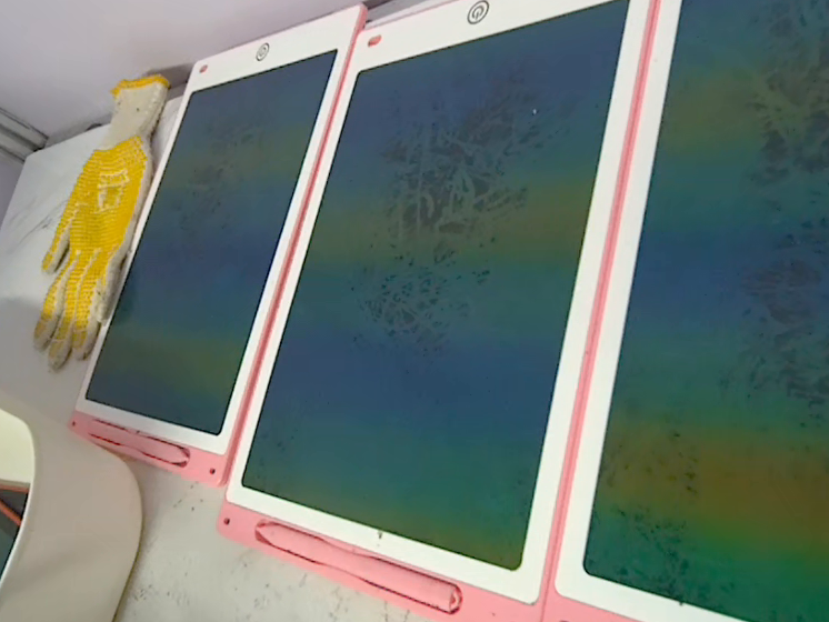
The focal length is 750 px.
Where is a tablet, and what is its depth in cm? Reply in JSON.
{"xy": [166, 388], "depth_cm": 46.8}
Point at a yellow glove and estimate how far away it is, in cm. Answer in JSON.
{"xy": [91, 243], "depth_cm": 61.2}
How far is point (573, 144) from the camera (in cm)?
32.3
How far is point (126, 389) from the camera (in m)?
0.501
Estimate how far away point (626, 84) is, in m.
0.316
